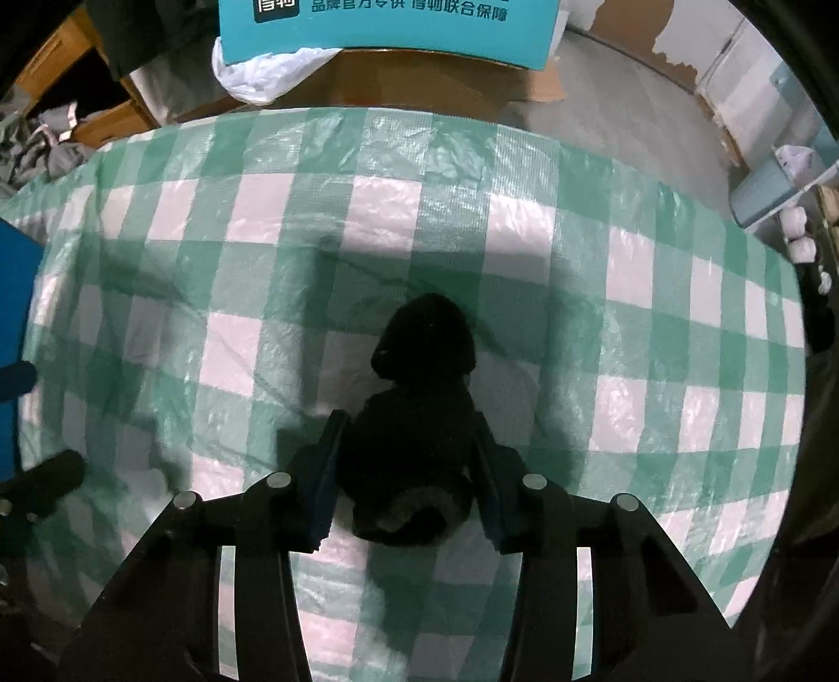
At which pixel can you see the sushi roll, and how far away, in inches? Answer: Not visible
